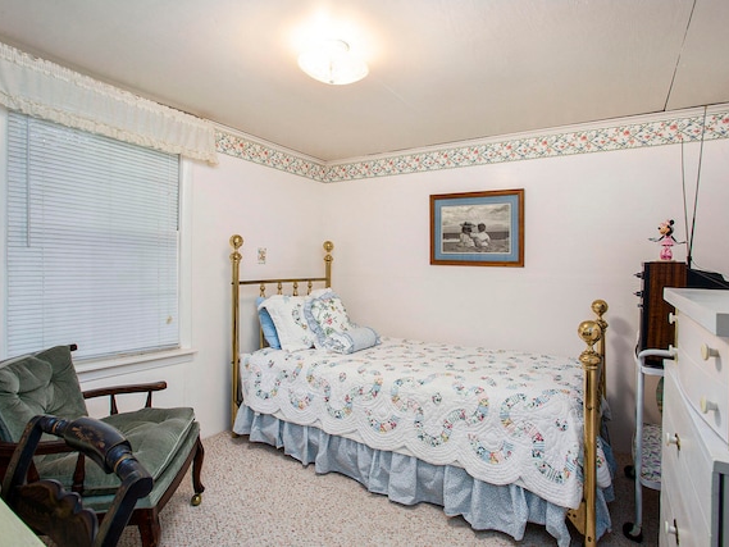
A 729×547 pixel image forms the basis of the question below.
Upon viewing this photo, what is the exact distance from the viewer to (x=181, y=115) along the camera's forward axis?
107 inches

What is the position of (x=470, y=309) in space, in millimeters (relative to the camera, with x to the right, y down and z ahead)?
(900, 303, 3382)

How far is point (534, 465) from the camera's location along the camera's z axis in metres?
1.87

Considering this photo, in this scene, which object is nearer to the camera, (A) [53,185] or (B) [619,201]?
(A) [53,185]

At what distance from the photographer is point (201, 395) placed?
9.74 ft

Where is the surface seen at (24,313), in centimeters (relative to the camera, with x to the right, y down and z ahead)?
(-179, 21, 209)

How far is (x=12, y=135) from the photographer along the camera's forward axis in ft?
6.68

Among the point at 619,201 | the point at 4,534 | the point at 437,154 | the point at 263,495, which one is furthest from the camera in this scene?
the point at 437,154

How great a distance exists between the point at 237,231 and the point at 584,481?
2.78 m

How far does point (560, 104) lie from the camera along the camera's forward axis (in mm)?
2592

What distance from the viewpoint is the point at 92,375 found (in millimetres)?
2330

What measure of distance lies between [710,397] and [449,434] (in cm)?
139

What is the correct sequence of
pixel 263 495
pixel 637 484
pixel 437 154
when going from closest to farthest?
pixel 637 484 → pixel 263 495 → pixel 437 154

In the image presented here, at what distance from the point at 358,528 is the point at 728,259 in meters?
2.78

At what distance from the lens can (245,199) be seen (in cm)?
328

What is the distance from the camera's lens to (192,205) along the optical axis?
2.88 metres

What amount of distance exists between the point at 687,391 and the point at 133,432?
222 centimetres

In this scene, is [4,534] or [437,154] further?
[437,154]

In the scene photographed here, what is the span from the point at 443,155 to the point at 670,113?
5.20 feet

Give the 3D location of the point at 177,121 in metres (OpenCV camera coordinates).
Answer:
(-1.27, -1.03, 2.69)

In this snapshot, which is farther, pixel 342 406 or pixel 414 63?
pixel 342 406

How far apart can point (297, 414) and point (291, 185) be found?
2.11m

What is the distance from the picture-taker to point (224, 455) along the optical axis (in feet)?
9.01
